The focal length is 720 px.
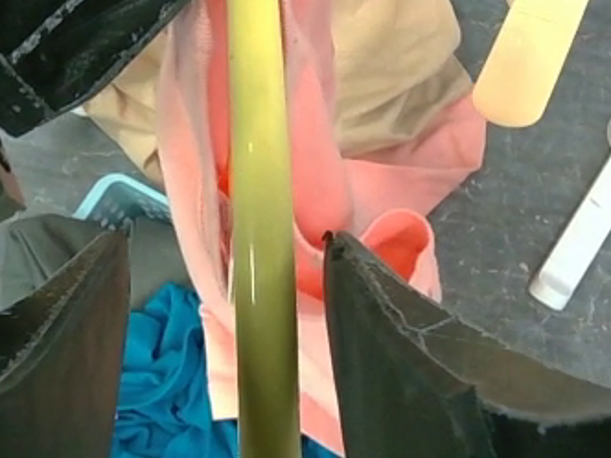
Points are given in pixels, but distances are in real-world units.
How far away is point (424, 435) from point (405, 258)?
8.88 inches

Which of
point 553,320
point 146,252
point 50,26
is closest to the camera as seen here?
point 50,26

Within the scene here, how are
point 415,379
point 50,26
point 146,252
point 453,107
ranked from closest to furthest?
point 415,379 → point 50,26 → point 146,252 → point 453,107

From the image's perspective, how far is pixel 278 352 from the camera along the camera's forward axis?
0.137m

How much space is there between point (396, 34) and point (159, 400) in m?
0.361

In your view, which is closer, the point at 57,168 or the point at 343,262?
the point at 343,262

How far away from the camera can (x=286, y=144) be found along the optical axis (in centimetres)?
14.4

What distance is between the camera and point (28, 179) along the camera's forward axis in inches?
26.67

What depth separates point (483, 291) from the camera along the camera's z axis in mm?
621

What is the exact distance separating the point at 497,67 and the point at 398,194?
373 mm

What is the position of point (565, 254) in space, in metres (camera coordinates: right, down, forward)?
(0.209, 0.020, 0.607)

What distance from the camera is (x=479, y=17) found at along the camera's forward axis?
2.316 feet

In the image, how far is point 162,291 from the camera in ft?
1.725

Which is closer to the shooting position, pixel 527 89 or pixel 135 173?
pixel 527 89

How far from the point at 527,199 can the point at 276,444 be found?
1.797 feet

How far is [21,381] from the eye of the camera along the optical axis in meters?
0.075

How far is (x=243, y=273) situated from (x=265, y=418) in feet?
0.089

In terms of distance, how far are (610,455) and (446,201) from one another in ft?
1.998

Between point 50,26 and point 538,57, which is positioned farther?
point 538,57

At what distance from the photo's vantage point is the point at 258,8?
5.69 inches

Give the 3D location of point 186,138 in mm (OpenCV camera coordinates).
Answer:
(-28, -22, 169)

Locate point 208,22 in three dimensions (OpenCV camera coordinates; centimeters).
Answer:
(-2.2, -4.6, 15.6)

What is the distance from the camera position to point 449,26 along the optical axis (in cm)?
65.0
